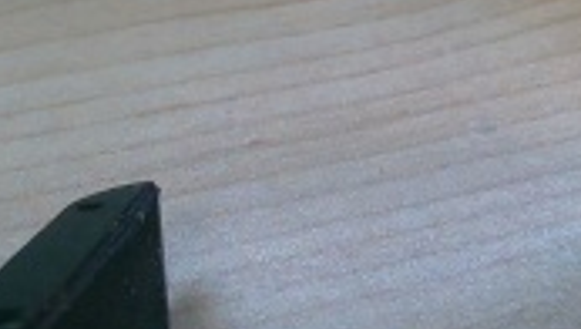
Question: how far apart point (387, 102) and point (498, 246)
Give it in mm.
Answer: Around 31 millimetres.

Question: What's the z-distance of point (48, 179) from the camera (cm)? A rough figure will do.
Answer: Somewhere near 12 centimetres.

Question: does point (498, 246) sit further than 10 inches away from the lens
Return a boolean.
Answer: false

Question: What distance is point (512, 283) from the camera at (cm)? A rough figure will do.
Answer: It's 10 centimetres away.

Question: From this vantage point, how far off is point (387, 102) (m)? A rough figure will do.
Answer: The depth is 0.12 metres.

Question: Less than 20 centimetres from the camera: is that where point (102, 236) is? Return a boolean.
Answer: true

